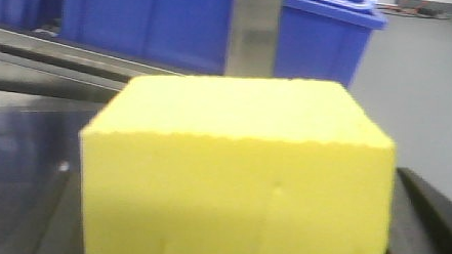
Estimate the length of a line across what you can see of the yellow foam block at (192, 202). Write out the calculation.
True size ≈ 4.9 cm
Edge pixels: (82, 202), (391, 202)
Size in pixels = 391 − 82 = 309 px
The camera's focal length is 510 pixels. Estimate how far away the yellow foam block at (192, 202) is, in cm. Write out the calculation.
Distance from the camera = focal length × true size / size in pixels = 510 × 4.9 / 309 = 8.1 cm
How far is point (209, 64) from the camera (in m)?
0.745
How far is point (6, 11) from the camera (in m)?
0.730
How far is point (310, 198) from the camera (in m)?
0.079
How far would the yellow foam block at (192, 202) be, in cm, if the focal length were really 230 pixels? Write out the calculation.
Distance from the camera = focal length × true size / size in pixels = 230 × 4.9 / 309 = 3.6 cm
